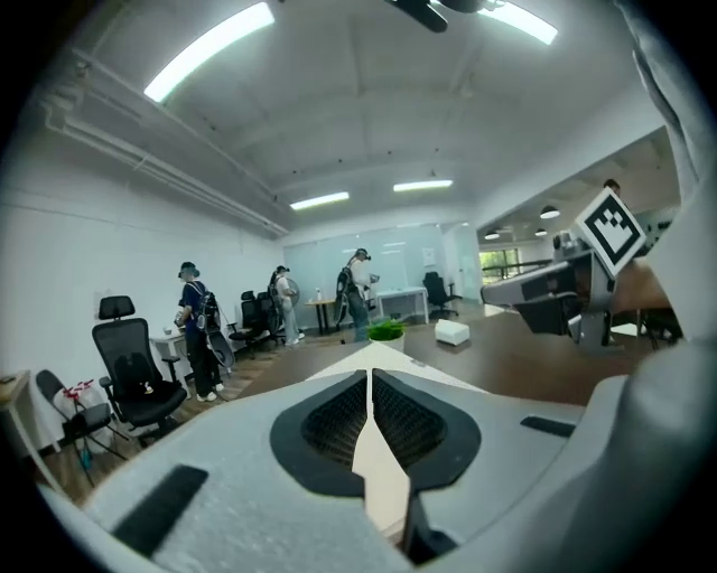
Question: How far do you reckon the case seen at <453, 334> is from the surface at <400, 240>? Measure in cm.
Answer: 395.8 centimetres

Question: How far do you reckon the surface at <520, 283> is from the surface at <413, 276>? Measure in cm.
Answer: 421.7 centimetres

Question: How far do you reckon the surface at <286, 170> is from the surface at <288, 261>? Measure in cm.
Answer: 233.6 centimetres

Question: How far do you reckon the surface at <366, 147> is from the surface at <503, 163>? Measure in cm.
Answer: 295.9 centimetres

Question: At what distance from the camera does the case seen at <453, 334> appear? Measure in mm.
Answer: 572 millimetres

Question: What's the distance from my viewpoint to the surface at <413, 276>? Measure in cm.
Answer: 420.3 centimetres

